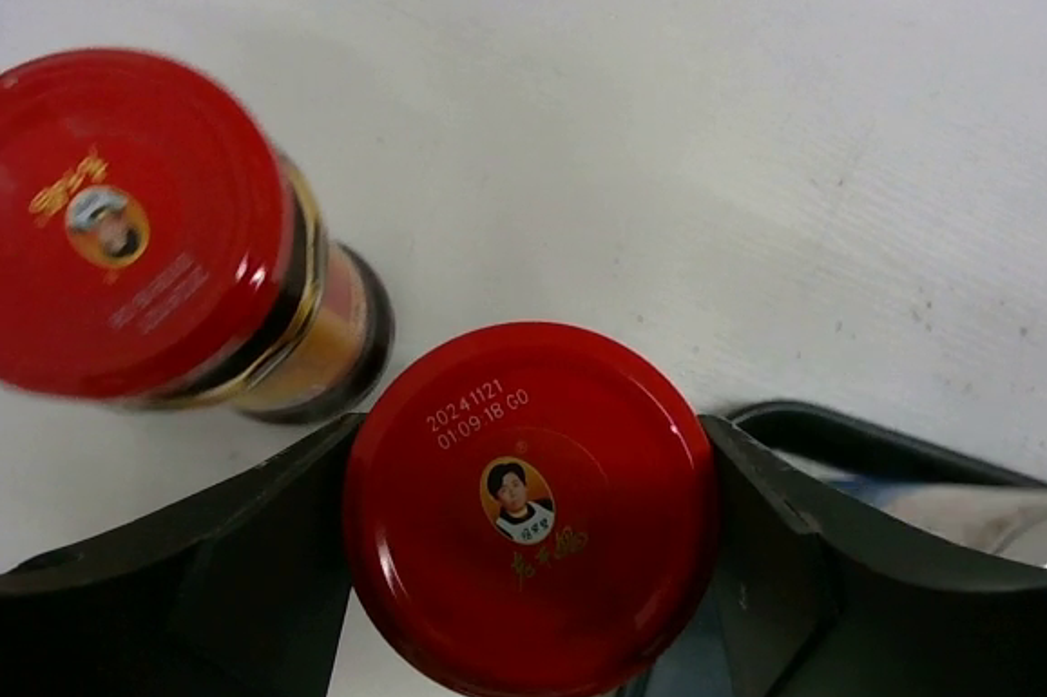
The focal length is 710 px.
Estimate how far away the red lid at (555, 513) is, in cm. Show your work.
Actual size ≈ 6.4 cm
Opposite edges: (345, 513), (716, 513)
Size in pixels = 716 − 345 = 371 px
Distance = focal length × actual size / size in pixels = 710 × 6.4 / 371 = 12.2 cm
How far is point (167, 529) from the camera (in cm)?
8.6
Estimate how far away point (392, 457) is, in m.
0.12
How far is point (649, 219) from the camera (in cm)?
27.2
